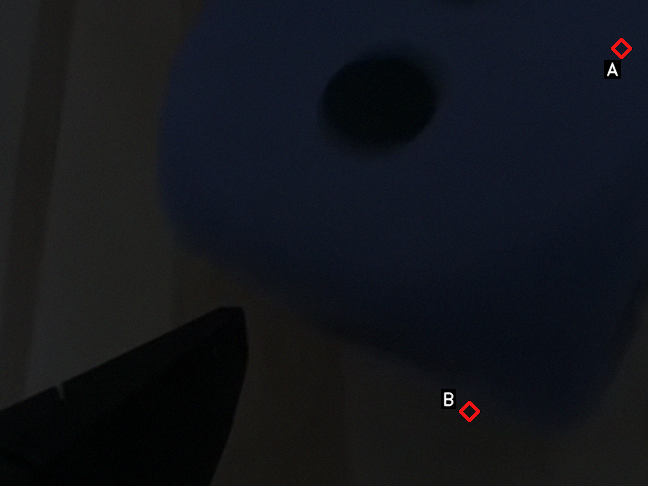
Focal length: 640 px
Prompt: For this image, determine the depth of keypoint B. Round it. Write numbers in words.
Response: fourteen centimetres

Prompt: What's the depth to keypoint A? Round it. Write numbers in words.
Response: eight centimetres

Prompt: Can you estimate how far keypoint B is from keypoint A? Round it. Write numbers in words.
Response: nine centimetres

